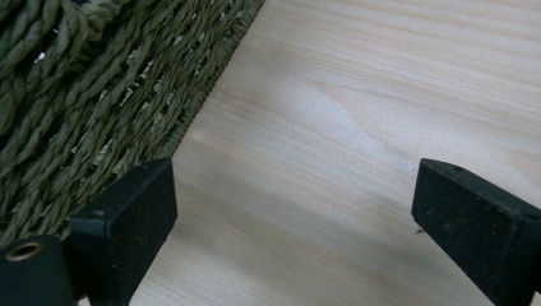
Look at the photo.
Give a pixel on the pale worktop, and its distance along the optical axis in millimeters.

(384, 96), 138 mm

Check whether the distance from the camera to the spot at (70, 200) is below 200 mm.

Yep

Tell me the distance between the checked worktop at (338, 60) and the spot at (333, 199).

No checked worktop in this image

For this image, is the spot at (68, 200) less than 150 mm away from the camera?

Yep

